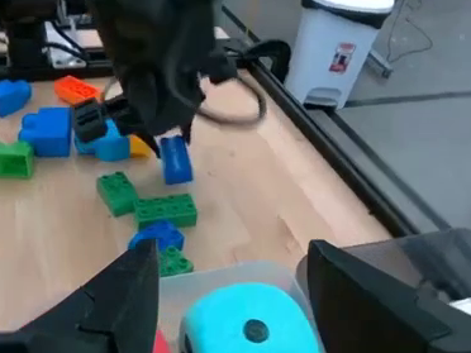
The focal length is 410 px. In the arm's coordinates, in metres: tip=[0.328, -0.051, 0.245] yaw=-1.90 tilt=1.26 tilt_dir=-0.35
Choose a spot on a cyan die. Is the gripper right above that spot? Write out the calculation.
Cyan die: pixel (250, 342)
Where the gripper would land: below the picture
Offset right in the picture ≈ 0.034 m
Offset up in the picture ≈ 0.065 m
Picture right, in the arm's axes = (cos(yaw), sin(yaw)) = (cos(-1.90), sin(-1.90)) = (-0.323, -0.946)
Picture up, in the arm's axes = (-sin(yaw), cos(yaw)) = (0.946, -0.323)
Move = offset right × picture right + offset up × picture up = 0.034 × (-0.323, -0.946) + 0.065 × (0.946, -0.323) = (0.051, -0.053) m
Goal = tip + move = (0.328, -0.051) + (0.051, -0.053) = (0.379, -0.104) m
Distance to move = √(0.051² + (-0.053)²) = 0.074 m
Lined up (within 0.02 m)? 0.074 ≥ 0.02, so no
